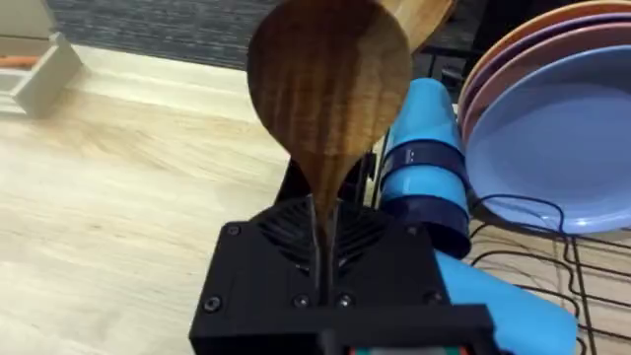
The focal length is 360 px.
Prompt: Which of these two is further from the camera: the spot at pixel (185, 264), the spot at pixel (84, 58)?
Response: Seen from the camera, of the spot at pixel (185, 264) and the spot at pixel (84, 58) the further one is the spot at pixel (84, 58).

Prompt: Which of these two is further from the camera: the spot at pixel (150, 236), the spot at pixel (148, 43)?
Response: Seen from the camera, of the spot at pixel (150, 236) and the spot at pixel (148, 43) the further one is the spot at pixel (148, 43).

Prompt: Give the depth of the spot at pixel (459, 127) relative to the camera. A rough figure will do.
Response: The spot at pixel (459, 127) is at a depth of 33cm.

Prompt: how far is it the spot at pixel (84, 58) to the spot at pixel (185, 264)
A rough figure will do.
Response: As the crow flies, the spot at pixel (84, 58) to the spot at pixel (185, 264) is 39cm.

Prompt: Any idea how far the spot at pixel (589, 259) is from the spot at pixel (148, 43)? A rough figure will do.
Response: The spot at pixel (148, 43) lies at a distance from the spot at pixel (589, 259) of about 234cm.

Prompt: Where along the depth axis is the spot at pixel (589, 259), counting from the camera? A rough figure will do.
Response: From the viewpoint of this photo, the spot at pixel (589, 259) is 34cm away.

Prompt: Estimate, in the real 3D scene, the distance from the spot at pixel (150, 236) to the spot at pixel (535, 160). A rough figure will do.
Response: The distance separating the spot at pixel (150, 236) and the spot at pixel (535, 160) is roughly 38cm.

